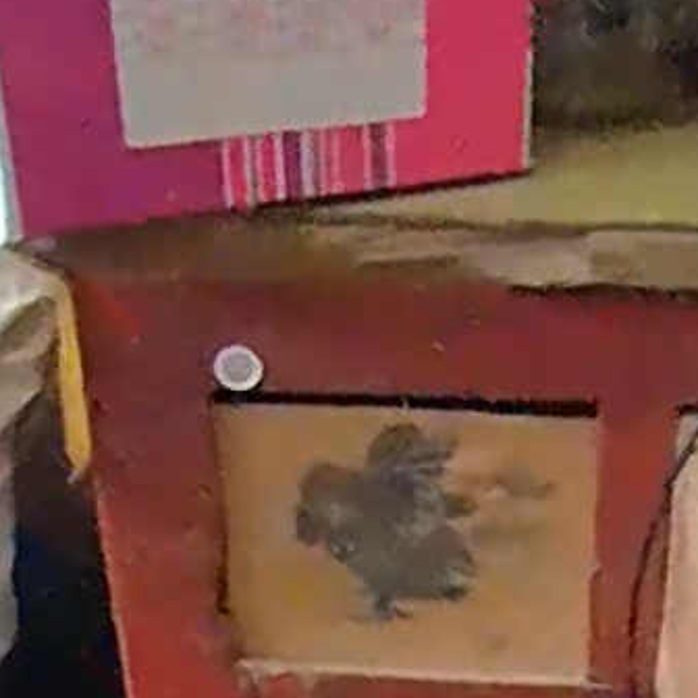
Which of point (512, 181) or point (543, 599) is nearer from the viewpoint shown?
point (512, 181)

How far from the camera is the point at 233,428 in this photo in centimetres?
46.4

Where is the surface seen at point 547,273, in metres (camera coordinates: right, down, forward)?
(0.060, -0.023, 0.407)

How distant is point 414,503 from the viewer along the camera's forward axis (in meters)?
0.47

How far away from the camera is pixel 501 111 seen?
41.7cm

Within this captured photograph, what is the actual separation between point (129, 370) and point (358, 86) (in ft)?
0.40

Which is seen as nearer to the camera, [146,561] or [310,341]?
[310,341]

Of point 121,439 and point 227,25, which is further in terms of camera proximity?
point 121,439

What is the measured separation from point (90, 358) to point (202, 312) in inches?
1.63

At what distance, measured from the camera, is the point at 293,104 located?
1.296ft

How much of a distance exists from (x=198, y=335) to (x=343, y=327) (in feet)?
0.15

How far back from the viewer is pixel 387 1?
1.292 feet

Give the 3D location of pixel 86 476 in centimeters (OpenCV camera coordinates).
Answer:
(-9.0, 4.4, 46.8)

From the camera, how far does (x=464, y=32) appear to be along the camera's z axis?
405 millimetres

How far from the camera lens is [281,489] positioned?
47.2 cm

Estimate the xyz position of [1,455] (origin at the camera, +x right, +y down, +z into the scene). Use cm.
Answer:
(-17.7, 5.5, 69.9)

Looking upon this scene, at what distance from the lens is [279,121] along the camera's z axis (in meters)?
0.40

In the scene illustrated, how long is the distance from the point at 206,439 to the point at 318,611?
0.262 feet

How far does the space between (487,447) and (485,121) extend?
111mm

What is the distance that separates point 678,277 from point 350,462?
0.431 ft

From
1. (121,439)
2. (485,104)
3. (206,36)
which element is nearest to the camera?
(206,36)

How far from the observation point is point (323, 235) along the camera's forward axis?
412mm

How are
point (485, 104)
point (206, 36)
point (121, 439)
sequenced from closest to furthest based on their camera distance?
point (206, 36) → point (485, 104) → point (121, 439)
